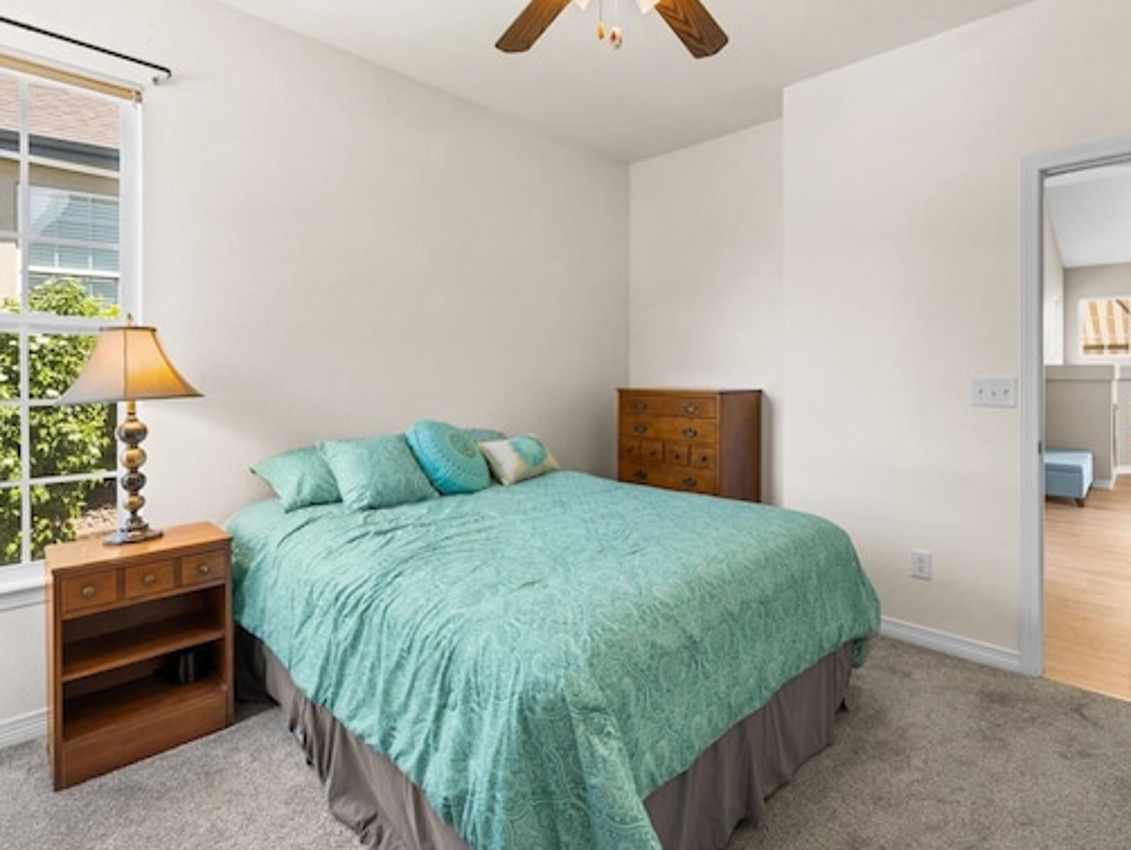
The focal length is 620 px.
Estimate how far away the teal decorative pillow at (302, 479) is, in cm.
257.4
